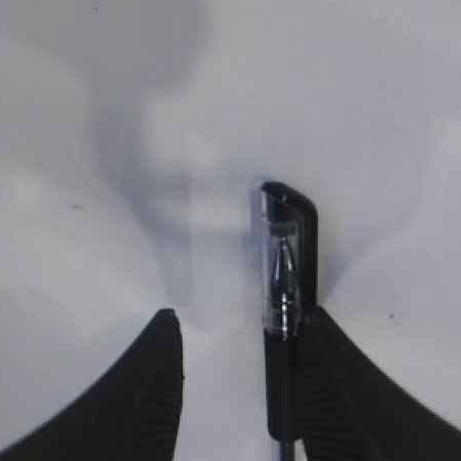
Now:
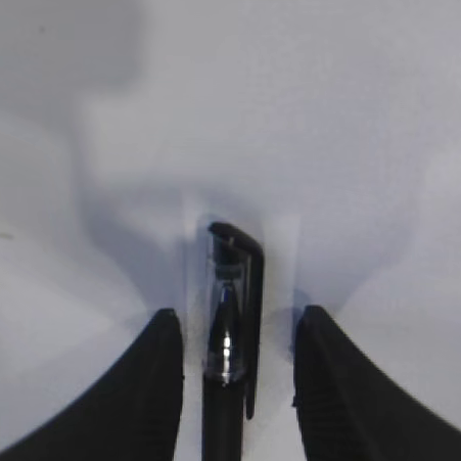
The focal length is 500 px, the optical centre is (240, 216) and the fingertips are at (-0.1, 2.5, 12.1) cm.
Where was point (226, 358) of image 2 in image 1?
[284, 313]
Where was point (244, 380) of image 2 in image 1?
[301, 335]
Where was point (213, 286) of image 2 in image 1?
[268, 244]
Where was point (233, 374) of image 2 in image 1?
[292, 328]
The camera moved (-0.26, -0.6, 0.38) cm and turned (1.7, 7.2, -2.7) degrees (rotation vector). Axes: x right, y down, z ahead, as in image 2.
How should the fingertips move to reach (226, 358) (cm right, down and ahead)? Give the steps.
In image 1: (284, 313)
Lens distortion: small
Without the rotation = (284, 313) rotated by (-1.7, -7.2, 2.7) degrees = (216, 329)
Parallax in y = 329 − 358 = -29 px
Pixels from centre = 329 − 216 = 113 px
Depth = (focal length × move down − pixels from centre × move ahead) ÷ parallax = (500 × (-0.6) − 113 × 0.38) ÷ (-29) = (-300 − 42.94) ÷ (-29) = -342.94 ÷ (-29) = 11.8 cm
Right of the camera = (x − centre x) × depth ÷ focal length = (226 − 240) × 11.8 ÷ 500 = -0.3 cm
Down from the camera = (y − centre y) × depth ÷ focal length = (358 − 216) × 11.8 ÷ 500 = 3.4 cm
Offset = (right, down, depth) − fingertips = (-0.3, 3.4, 11.8) − (-0.1, 2.5, 12.1) = (-0.2, 0.9, -0.3) cm
Between the fingers? yes
